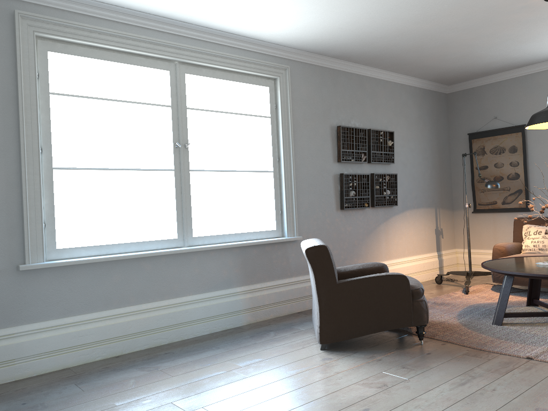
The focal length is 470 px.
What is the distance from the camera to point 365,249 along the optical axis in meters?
5.68

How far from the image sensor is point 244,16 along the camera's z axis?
407 cm

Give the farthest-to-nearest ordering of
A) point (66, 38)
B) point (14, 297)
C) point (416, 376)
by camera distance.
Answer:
point (66, 38), point (14, 297), point (416, 376)

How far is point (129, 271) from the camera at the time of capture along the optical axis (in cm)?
381

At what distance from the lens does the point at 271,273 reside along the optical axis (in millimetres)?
4744

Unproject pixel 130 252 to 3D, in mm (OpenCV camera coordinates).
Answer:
(-1175, 408, 3880)

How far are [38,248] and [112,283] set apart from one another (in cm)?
62

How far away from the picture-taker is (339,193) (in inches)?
214

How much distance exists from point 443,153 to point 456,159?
233 mm

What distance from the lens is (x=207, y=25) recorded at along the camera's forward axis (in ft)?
13.9

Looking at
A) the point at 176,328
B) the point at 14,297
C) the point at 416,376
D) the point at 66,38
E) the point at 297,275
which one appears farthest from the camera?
the point at 297,275

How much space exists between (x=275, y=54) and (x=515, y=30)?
94.8 inches

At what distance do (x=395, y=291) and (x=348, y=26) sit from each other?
2485 mm

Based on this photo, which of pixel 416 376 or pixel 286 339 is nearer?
pixel 416 376

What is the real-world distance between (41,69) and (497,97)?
561 centimetres

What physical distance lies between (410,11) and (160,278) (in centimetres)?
315

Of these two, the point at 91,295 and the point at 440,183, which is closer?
the point at 91,295

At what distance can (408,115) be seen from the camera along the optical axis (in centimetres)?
636

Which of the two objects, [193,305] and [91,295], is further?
[193,305]

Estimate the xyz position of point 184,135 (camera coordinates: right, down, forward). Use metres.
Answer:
(-0.79, -0.59, 4.23)

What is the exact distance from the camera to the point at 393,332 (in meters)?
3.96

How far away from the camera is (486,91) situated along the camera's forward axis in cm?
657

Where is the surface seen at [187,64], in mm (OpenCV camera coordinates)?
(-783, -1249, 4297)
